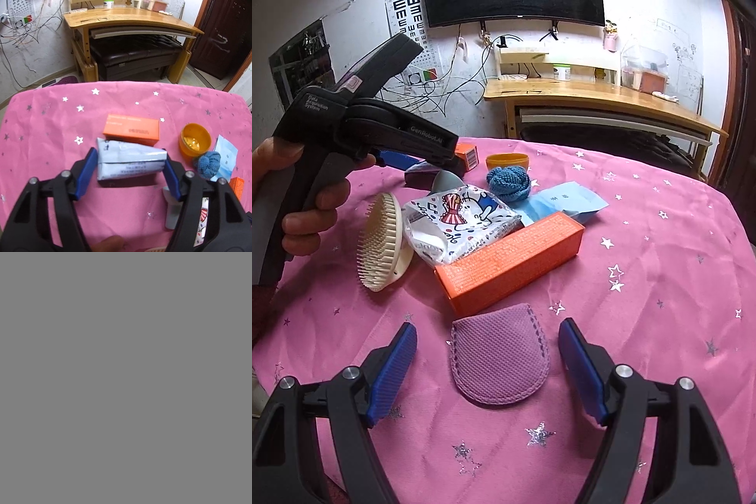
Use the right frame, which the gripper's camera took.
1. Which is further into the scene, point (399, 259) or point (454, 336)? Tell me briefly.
Of point (399, 259) and point (454, 336), the one with the larger depth is point (399, 259).
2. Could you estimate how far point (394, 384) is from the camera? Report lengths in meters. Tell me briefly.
Measured from the camera, point (394, 384) is 0.079 m away.
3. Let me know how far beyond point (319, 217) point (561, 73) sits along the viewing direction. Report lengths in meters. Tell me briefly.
The distance from the camera to point (561, 73) exceeds that to point (319, 217) by 0.837 m.
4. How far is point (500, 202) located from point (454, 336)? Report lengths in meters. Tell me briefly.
Measured in 3D, the distance from point (500, 202) to point (454, 336) is 0.102 m.
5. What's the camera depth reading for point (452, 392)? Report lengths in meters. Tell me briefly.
Point (452, 392) lies at roughly 0.100 m from the camera.
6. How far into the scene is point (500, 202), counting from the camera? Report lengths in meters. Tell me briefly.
From where the picture was taken, point (500, 202) is about 0.175 m away.
